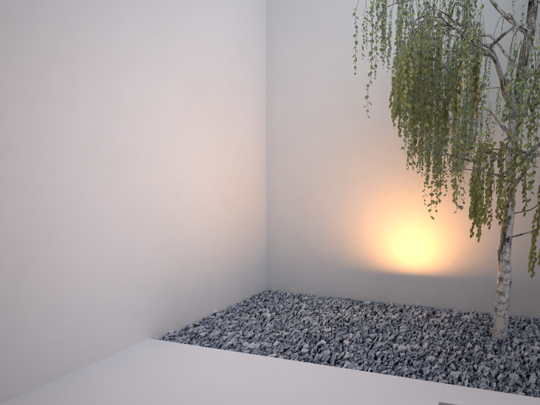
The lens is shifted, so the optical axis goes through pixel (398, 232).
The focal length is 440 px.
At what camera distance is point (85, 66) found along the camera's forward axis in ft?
8.31

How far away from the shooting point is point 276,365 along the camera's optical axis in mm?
2746

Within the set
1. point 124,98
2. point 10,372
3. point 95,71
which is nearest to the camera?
point 10,372

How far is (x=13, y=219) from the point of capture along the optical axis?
2.24m

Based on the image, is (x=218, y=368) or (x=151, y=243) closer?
(x=218, y=368)

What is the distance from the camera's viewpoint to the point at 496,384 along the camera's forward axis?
2644 mm

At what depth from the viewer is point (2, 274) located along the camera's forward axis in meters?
2.21

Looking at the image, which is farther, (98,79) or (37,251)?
(98,79)

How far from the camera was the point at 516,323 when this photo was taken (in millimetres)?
3704

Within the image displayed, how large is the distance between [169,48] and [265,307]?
221cm

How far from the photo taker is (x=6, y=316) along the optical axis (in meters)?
2.24

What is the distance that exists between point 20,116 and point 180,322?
1.75 meters

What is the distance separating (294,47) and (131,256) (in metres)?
2.36

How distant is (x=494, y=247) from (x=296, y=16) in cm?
280

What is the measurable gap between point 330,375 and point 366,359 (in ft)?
1.14

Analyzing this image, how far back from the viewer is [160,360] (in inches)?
110

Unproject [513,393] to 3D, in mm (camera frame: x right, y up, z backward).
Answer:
(687, -911, -2506)

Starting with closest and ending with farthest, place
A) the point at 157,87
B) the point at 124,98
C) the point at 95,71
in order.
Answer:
the point at 95,71 < the point at 124,98 < the point at 157,87

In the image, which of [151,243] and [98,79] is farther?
[151,243]

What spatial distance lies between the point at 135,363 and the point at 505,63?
11.2ft

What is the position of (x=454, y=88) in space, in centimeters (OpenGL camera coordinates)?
(29, 74, -228)

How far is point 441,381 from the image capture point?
2.64 meters

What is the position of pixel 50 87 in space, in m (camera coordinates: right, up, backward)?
(-1.85, 0.77, -2.36)
